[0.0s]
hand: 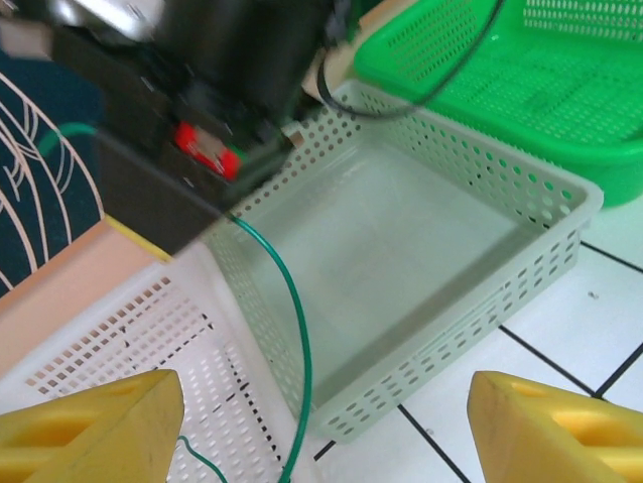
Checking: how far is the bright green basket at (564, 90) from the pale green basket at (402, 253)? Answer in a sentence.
The real-world distance between the bright green basket at (564, 90) and the pale green basket at (402, 253) is approximately 26.3 cm.
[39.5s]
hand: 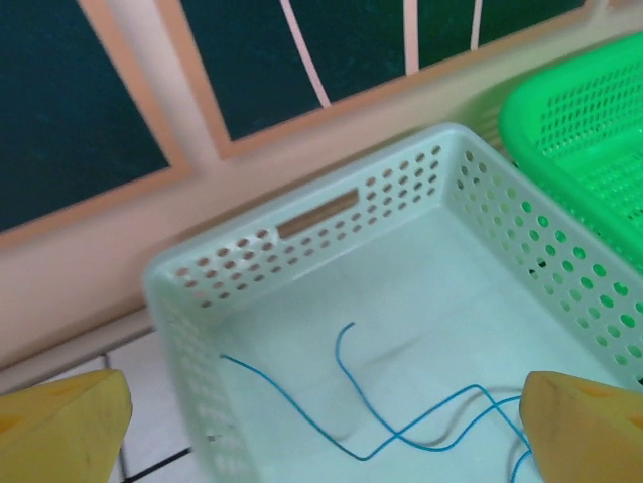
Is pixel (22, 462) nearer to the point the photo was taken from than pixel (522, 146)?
yes
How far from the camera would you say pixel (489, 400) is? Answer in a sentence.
In camera coordinates, pixel (489, 400) has a depth of 26.4 cm.
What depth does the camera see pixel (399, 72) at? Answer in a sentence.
The camera is separated from pixel (399, 72) by 29.0 cm.
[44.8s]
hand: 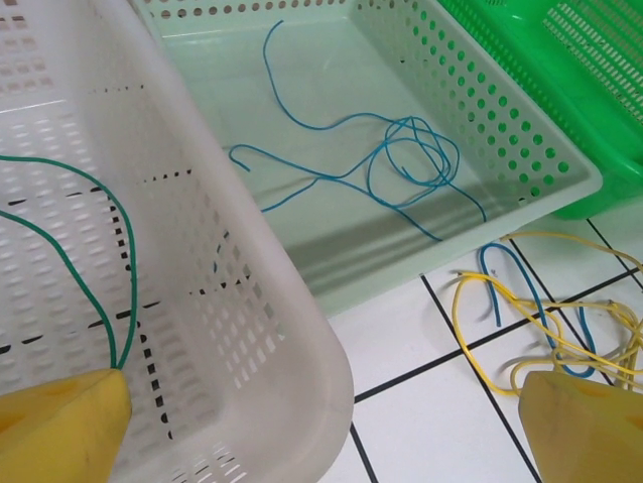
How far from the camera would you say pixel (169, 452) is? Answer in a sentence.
Pixel (169, 452) lies at roughly 21.2 cm from the camera.
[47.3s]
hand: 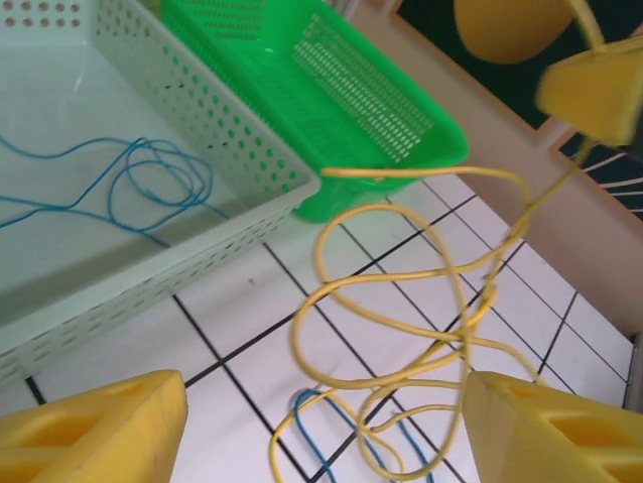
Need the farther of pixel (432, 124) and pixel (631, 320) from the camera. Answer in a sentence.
Comparing how far pixel (432, 124) and pixel (631, 320) are from the camera, the farther is pixel (631, 320).
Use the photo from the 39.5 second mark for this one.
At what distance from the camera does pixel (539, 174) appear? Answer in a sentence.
The camera is separated from pixel (539, 174) by 25.4 cm.
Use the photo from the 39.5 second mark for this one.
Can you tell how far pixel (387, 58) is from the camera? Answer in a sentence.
From where the picture was taken, pixel (387, 58) is about 27.7 cm away.
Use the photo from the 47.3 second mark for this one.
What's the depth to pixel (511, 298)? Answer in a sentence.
The distance from the camera to pixel (511, 298) is 49.1 cm.
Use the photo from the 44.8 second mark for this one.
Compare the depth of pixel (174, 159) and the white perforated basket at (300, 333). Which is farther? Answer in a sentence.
Of pixel (174, 159) and the white perforated basket at (300, 333), the one with the larger depth is pixel (174, 159).
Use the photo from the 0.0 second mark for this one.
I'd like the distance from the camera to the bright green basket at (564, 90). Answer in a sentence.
The distance from the camera to the bright green basket at (564, 90) is 43.8 cm.
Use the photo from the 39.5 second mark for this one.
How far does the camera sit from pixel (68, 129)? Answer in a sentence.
Seen from the camera, pixel (68, 129) lies at a depth of 21.9 cm.
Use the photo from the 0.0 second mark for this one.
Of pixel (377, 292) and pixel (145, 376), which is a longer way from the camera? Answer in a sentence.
Of pixel (377, 292) and pixel (145, 376), the camera is farther from pixel (377, 292).
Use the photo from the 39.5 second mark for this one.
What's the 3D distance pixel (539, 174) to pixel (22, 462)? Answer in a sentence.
distance from pixel (539, 174) to pixel (22, 462) is roughly 27.9 cm
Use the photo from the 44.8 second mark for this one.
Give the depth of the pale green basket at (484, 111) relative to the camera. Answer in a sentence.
Measured from the camera, the pale green basket at (484, 111) is 34.8 cm away.
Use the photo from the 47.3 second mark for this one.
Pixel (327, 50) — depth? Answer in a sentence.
The camera sees pixel (327, 50) at a depth of 56.7 cm.
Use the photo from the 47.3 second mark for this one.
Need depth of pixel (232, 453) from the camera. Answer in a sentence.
In camera coordinates, pixel (232, 453) has a depth of 25.0 cm.
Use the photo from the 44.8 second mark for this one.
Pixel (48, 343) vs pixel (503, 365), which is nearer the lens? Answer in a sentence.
Between pixel (48, 343) and pixel (503, 365), the lens is nearest to pixel (48, 343).
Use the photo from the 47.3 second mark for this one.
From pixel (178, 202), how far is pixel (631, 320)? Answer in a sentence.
A straight line from pixel (178, 202) to pixel (631, 320) would be 65.3 cm long.
